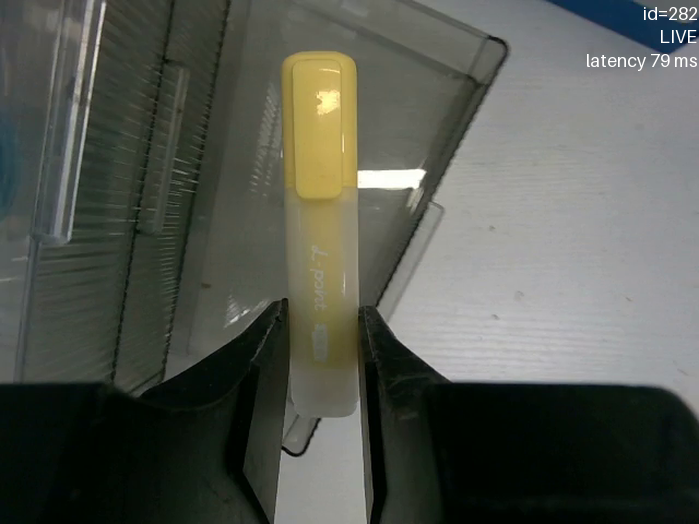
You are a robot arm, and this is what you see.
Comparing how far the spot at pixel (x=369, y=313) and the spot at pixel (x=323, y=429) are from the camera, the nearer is the spot at pixel (x=369, y=313).
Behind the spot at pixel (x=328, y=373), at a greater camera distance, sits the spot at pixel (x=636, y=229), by 11.3 cm.
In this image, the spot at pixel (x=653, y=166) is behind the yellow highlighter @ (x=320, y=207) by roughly 11.5 cm.
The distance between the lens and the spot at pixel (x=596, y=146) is 25.5 cm.
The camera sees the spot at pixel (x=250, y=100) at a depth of 27.0 cm.
